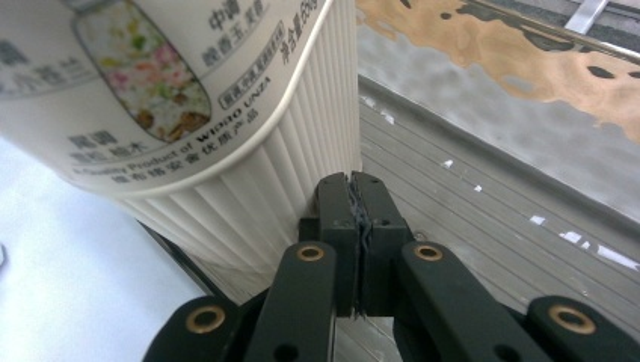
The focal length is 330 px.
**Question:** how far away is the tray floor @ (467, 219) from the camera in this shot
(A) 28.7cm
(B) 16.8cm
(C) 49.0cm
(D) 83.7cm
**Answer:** B

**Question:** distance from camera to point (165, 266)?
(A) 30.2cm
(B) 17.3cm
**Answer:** B

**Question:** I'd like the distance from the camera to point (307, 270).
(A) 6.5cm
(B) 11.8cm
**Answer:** A

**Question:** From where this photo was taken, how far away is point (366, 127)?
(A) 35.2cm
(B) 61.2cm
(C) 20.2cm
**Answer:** C

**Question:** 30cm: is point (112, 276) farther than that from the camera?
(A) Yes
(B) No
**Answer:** B

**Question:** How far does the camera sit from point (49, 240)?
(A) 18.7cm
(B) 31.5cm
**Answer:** A

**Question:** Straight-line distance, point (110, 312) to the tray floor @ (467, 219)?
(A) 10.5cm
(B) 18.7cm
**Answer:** B

